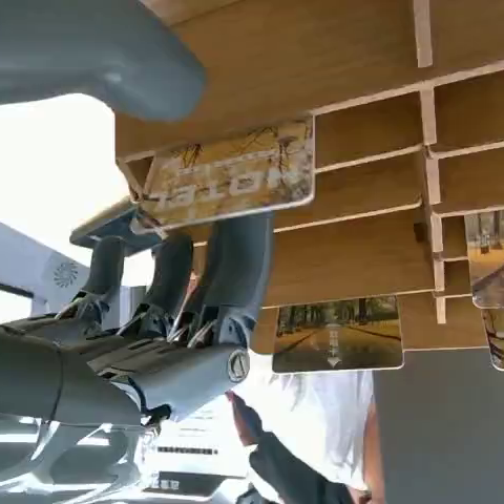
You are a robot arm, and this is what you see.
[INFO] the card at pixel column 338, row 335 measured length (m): 0.05
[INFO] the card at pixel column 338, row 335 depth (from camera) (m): 0.20
